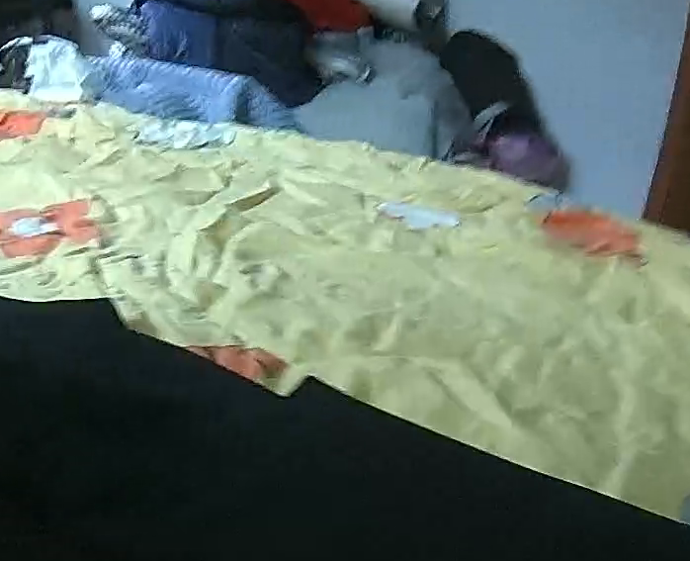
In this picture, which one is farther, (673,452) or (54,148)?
(54,148)

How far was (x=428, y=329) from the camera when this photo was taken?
1.204 ft

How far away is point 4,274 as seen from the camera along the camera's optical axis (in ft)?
1.20

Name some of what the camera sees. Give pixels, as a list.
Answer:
- black pants (153, 473)

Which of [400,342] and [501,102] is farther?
[501,102]

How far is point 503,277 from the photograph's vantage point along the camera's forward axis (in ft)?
1.48

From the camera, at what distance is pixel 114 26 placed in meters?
1.89

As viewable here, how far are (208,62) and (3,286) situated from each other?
1.58 metres

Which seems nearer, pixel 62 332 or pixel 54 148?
pixel 62 332

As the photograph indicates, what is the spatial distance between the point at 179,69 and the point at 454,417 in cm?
97.6

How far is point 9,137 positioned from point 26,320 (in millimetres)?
458

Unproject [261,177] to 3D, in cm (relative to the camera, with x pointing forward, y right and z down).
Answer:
(59.9, -6.6, -8.5)

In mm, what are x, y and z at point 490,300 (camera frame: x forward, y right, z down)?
(417, 83, 10)

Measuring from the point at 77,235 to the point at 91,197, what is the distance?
71 millimetres

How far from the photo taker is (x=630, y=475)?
0.873 feet

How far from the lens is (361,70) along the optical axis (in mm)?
2019

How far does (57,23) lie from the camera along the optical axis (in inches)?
104.68

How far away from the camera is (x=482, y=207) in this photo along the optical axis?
1.931 feet
